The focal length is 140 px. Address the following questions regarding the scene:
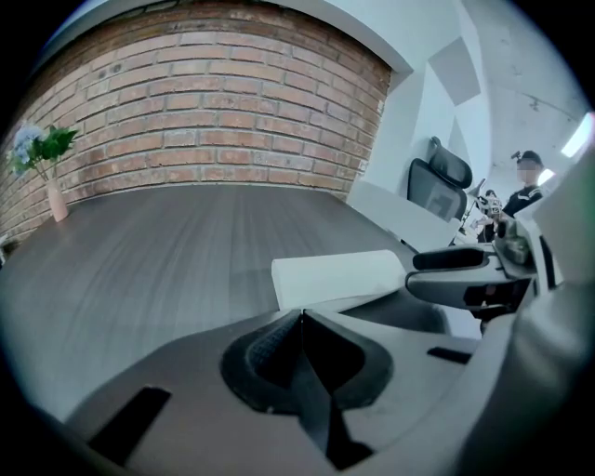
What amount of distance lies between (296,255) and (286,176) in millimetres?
418

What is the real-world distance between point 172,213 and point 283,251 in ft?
0.788

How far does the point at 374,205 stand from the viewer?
16.43 inches

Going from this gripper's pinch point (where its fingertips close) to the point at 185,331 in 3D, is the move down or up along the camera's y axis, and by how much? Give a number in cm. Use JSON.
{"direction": "down", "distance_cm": 2.3}

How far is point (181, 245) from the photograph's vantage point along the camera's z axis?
0.159 metres

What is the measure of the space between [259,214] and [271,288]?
17.8 centimetres

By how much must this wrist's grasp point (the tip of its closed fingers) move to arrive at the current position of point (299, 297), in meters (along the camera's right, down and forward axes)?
(-0.008, 0.000, 0.011)

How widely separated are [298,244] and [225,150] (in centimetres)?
41.6

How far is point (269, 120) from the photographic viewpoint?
14.83 inches

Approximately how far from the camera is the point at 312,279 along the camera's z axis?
131 millimetres

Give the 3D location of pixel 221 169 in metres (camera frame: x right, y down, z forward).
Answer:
(-0.263, -0.233, 0.411)

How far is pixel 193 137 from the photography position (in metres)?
0.318

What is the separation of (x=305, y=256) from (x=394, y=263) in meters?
0.122

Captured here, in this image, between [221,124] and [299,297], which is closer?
[299,297]

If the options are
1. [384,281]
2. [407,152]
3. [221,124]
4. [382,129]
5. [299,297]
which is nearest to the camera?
[299,297]

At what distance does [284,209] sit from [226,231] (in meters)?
0.149

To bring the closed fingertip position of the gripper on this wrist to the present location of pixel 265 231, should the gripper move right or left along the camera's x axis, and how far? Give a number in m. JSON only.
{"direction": "left", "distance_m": 0.064}

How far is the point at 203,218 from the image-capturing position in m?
0.227

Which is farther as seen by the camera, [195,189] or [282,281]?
[195,189]

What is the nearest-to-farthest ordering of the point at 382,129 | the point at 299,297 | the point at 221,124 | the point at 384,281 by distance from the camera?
the point at 299,297, the point at 384,281, the point at 221,124, the point at 382,129

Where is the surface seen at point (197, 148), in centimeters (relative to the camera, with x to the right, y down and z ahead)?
(-32.3, -28.7, 34.1)

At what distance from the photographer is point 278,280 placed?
127 millimetres

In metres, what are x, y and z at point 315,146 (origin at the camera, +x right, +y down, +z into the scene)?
(0.062, -0.357, 0.483)

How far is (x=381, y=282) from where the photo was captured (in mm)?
145

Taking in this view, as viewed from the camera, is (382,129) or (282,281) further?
(382,129)

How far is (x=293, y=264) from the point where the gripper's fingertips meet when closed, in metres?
0.041

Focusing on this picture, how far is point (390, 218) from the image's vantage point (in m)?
0.368
